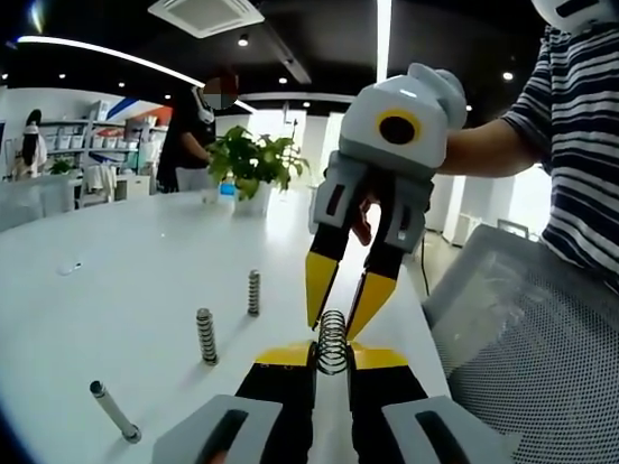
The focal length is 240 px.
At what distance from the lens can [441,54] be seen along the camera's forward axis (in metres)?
1.927

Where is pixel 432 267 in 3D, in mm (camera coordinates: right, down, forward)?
(1509, 428, 2625)

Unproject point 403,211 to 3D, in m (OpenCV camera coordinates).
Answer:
(0.066, -0.015, 0.159)

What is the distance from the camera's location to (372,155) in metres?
0.159

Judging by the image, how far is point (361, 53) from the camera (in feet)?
8.201

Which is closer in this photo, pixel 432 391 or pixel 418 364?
pixel 432 391

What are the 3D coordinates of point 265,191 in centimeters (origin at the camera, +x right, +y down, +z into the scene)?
(-15.6, -14.5, 82.1)

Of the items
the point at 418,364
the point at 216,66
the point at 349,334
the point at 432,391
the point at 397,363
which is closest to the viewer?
the point at 397,363

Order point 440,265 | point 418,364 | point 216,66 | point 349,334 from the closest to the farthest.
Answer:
point 349,334 → point 418,364 → point 440,265 → point 216,66

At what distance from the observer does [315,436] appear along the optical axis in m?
0.127

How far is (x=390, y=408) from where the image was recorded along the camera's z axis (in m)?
0.052

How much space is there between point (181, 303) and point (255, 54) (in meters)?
3.754

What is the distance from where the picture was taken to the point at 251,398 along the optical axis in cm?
6.0

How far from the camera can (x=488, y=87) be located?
2139 mm

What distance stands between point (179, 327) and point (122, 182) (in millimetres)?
3003

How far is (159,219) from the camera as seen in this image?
2.133 ft

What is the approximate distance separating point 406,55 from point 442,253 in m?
2.898

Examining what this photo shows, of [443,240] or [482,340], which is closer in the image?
[482,340]

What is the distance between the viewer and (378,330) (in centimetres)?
27.6

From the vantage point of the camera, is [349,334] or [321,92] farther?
[321,92]

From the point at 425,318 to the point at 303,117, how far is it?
4.595m

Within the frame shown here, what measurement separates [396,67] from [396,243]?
354.1 centimetres

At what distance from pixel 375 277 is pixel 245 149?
745 mm
